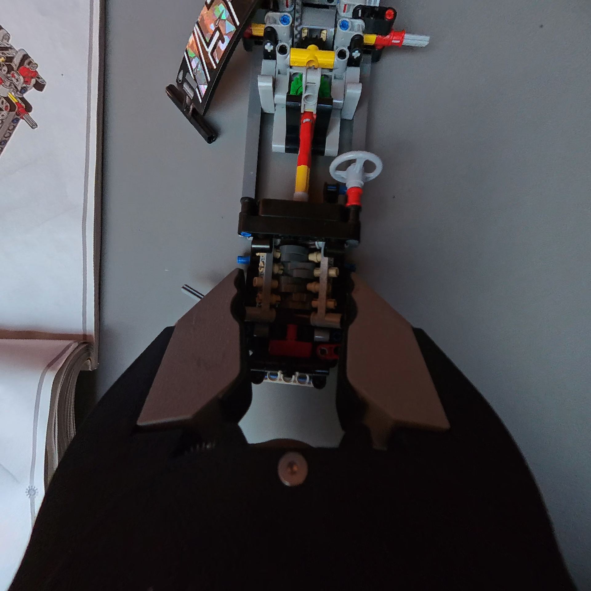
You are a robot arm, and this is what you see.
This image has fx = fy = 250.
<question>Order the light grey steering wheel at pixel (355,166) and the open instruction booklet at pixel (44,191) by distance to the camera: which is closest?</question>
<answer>light grey steering wheel</answer>
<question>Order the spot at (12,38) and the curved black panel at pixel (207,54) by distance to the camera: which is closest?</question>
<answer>curved black panel at pixel (207,54)</answer>
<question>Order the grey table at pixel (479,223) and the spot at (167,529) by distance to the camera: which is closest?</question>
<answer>spot at (167,529)</answer>
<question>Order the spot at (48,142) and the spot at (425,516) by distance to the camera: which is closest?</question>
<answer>spot at (425,516)</answer>
